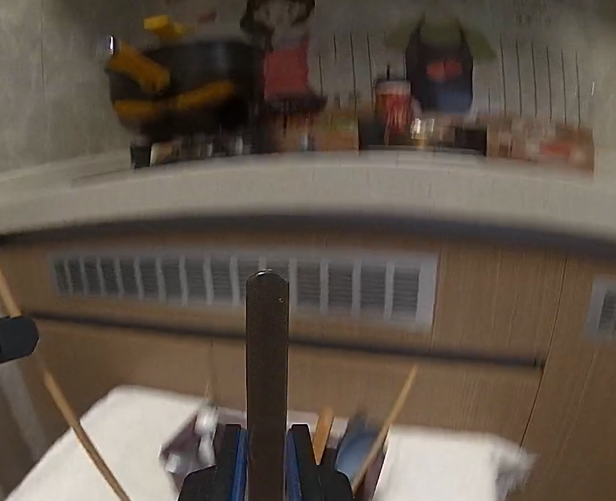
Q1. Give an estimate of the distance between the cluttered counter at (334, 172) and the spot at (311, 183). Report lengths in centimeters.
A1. approx. 2.7cm

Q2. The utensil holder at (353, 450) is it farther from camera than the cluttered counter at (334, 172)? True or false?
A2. false

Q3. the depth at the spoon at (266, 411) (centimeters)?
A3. approx. 10.5cm

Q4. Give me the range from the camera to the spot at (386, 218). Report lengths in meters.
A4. approx. 0.439m

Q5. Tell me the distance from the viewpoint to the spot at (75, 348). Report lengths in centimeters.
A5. approx. 62.2cm

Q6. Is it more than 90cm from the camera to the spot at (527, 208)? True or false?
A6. false

